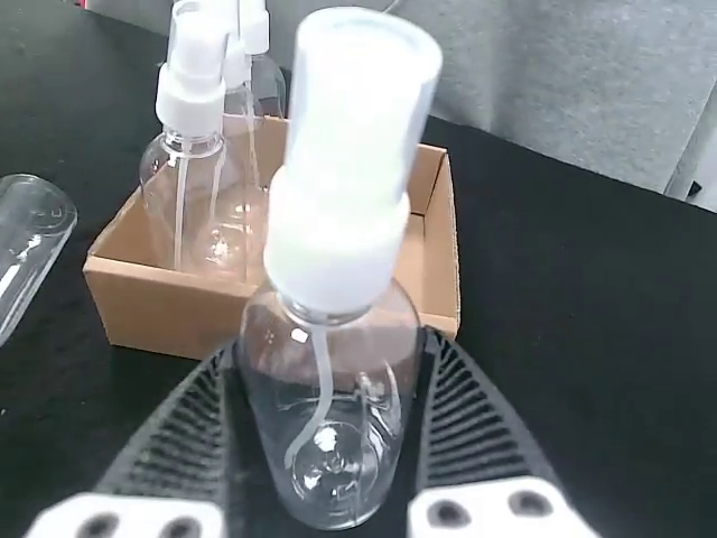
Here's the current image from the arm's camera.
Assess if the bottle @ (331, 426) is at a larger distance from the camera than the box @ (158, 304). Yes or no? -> No
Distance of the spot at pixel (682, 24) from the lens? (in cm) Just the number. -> 37.1
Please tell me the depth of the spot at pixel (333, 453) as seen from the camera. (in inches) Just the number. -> 4.4
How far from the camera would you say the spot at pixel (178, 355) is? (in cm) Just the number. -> 23.9
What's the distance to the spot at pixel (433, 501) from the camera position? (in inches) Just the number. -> 3.0
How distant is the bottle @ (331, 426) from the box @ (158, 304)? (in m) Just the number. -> 0.135
